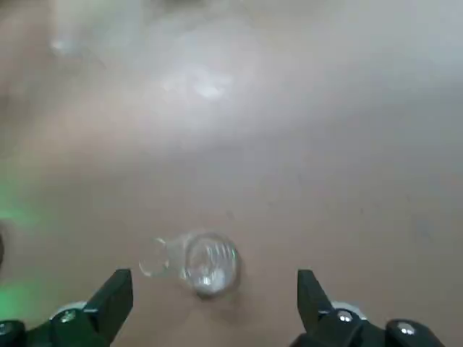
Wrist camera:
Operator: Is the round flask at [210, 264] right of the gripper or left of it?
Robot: left
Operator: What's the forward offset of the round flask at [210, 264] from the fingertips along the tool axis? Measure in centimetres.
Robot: 23.0 cm
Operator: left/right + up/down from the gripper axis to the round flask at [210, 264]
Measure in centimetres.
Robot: left by 2.3 cm and down by 9.9 cm
